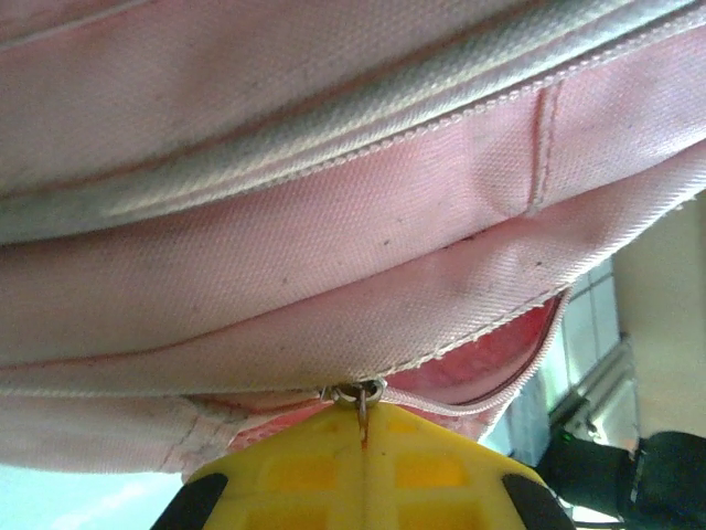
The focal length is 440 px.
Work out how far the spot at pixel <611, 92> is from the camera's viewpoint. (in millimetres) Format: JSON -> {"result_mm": 78}
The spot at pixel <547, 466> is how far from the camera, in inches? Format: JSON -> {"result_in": 16.5}
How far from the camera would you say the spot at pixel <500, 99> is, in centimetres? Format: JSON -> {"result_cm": 7.1}
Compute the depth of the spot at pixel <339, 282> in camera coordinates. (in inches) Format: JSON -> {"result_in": 3.5}
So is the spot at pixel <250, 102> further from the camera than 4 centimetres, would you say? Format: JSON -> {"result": true}
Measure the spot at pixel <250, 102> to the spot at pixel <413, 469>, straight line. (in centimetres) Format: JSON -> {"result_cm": 6.3}
